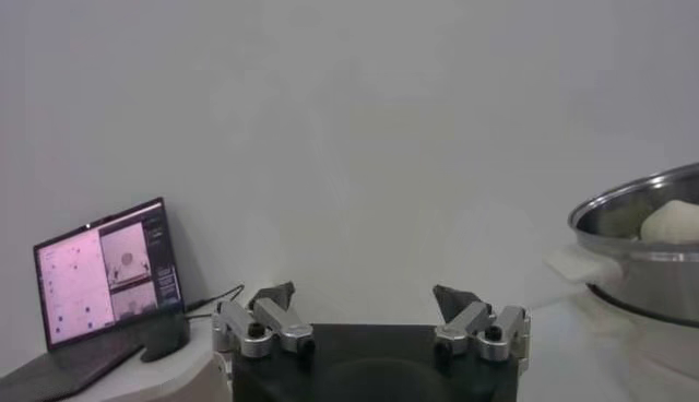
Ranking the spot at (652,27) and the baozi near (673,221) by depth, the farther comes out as the spot at (652,27).
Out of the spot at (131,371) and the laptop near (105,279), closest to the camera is the spot at (131,371).
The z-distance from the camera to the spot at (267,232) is 74.5 centimetres.
